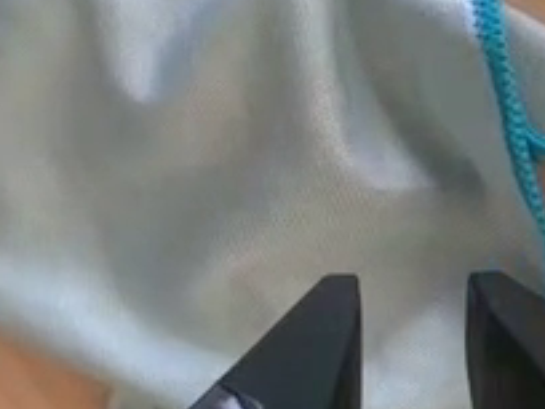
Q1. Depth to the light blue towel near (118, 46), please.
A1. Approximately 7.6 in.

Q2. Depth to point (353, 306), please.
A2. Approximately 3.6 in.

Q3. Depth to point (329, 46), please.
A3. Approximately 7.1 in.

